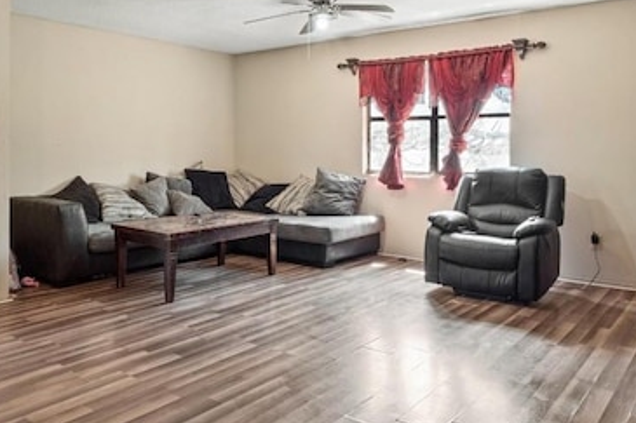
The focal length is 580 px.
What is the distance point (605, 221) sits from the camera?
5.04 metres

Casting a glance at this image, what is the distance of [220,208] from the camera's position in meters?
6.74

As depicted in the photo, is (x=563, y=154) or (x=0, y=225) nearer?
(x=0, y=225)

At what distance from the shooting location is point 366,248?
20.3ft

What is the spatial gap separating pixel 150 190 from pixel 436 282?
3070 millimetres

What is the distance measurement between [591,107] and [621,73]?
1.13ft

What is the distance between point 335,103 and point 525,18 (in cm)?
219

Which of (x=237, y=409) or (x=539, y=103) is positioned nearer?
(x=237, y=409)

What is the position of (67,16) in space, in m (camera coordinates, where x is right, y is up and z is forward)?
(-2.41, 1.87, 5.26)

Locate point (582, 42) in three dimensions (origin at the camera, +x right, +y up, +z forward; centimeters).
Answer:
(228, 147, 503)

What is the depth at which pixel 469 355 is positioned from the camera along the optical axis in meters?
3.39

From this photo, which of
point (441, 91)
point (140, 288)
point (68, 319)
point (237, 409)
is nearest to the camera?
point (237, 409)

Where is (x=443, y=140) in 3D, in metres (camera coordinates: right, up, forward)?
(1.27, 0.74, 5.93)

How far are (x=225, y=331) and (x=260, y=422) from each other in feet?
4.05

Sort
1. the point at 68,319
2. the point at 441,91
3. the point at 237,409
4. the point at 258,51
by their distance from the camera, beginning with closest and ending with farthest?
the point at 237,409 < the point at 68,319 < the point at 441,91 < the point at 258,51

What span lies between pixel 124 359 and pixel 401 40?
4.30m

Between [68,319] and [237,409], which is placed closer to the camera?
[237,409]

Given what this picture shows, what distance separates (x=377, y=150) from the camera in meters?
6.40

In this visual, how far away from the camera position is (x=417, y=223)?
610cm

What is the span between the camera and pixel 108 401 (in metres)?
2.72

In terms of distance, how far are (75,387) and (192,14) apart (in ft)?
11.8

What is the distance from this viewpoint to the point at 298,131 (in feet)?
22.7

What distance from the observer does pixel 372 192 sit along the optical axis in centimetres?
637
